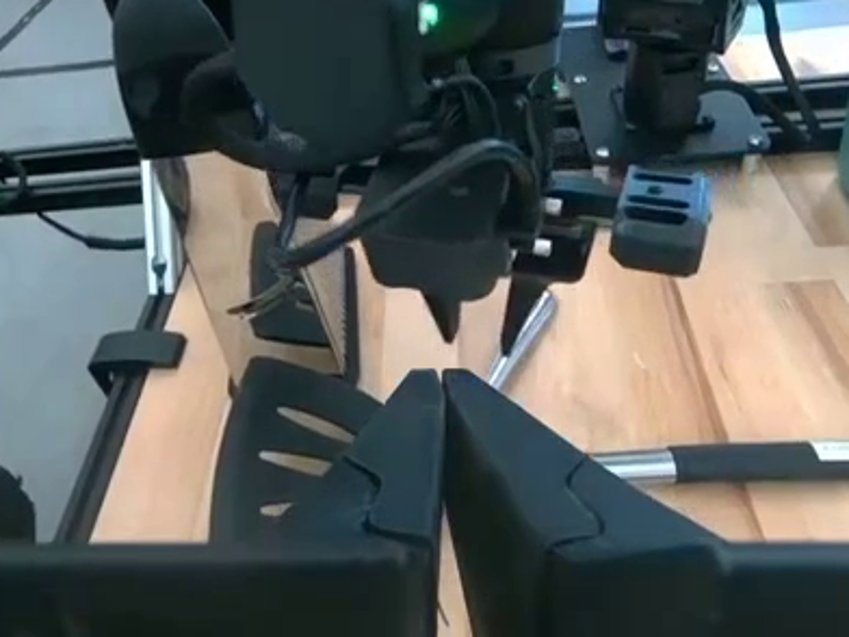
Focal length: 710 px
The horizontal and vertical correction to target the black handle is 7.3 inches right and 5.6 inches down.
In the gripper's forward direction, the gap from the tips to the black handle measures 7.2 inches.
